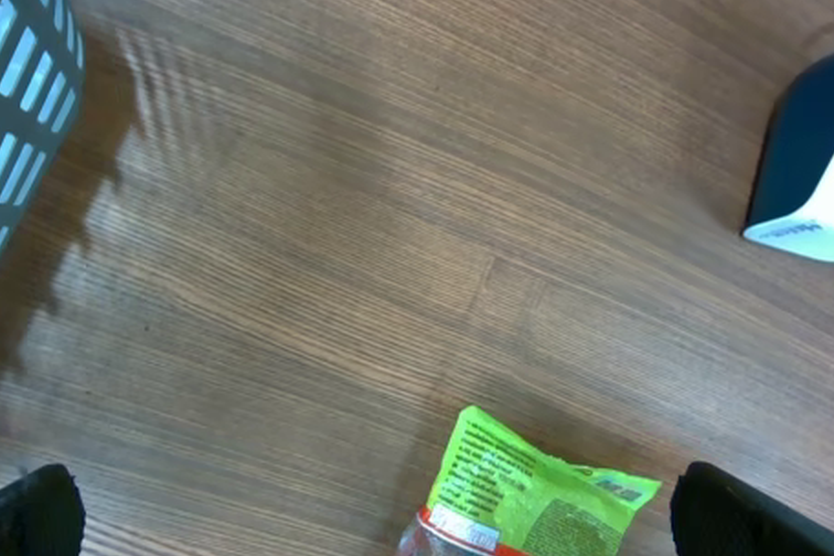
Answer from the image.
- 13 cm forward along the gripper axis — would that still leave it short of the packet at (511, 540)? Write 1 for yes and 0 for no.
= 1
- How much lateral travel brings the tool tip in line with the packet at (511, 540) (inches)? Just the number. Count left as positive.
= -2.9
